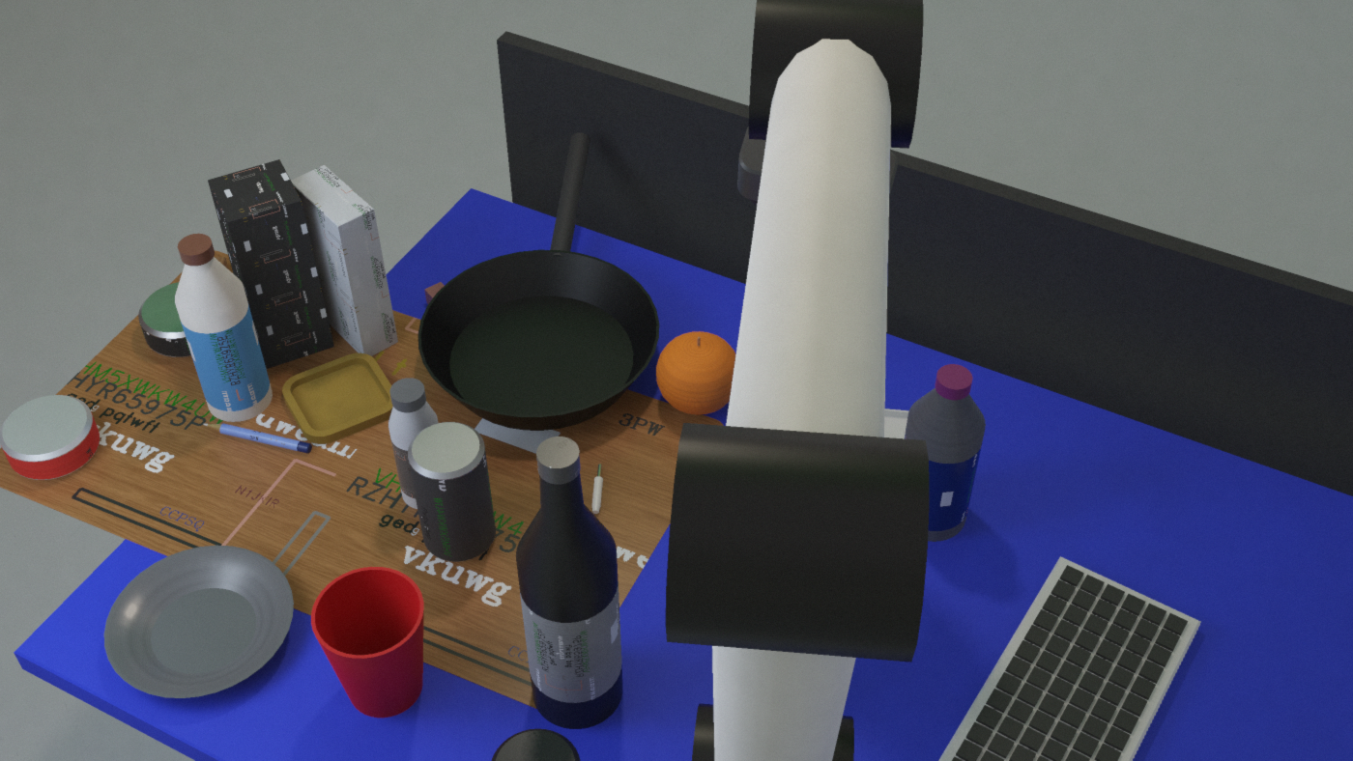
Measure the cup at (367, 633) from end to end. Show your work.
Actual span ≈ 12.2 cm
Edge pixels: (367, 567), (367, 715)
Apparent span = 715 - 567 = 148 px
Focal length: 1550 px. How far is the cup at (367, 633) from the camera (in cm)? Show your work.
Distance = focal length × actual span / apparent span = 1550 × 12.2 / 148 = 127.8 cm
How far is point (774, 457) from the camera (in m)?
0.66
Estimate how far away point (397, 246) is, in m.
2.89
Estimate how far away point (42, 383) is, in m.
2.64
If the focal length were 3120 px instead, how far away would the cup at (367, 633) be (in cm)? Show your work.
Distance = focal length × actual span / apparent span = 3120 × 12.2 / 148 = 257.2 cm
